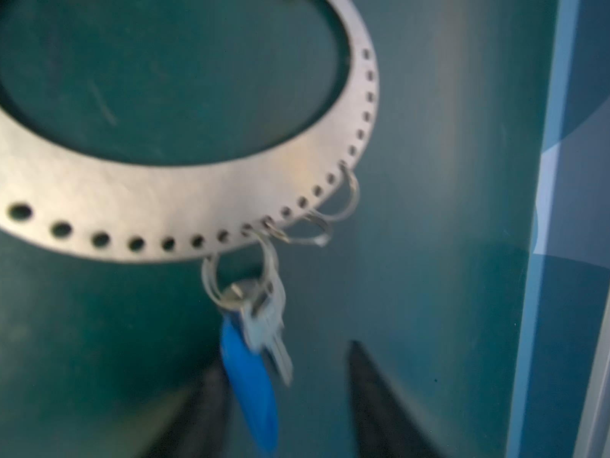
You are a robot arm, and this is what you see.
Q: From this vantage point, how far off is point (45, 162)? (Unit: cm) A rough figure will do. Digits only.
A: 5
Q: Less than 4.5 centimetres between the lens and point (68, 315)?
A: No
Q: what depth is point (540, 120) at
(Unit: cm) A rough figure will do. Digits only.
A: 29
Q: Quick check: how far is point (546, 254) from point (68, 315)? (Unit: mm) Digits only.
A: 462
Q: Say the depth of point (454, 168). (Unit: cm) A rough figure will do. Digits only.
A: 18
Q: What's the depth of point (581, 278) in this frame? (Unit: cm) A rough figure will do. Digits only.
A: 31
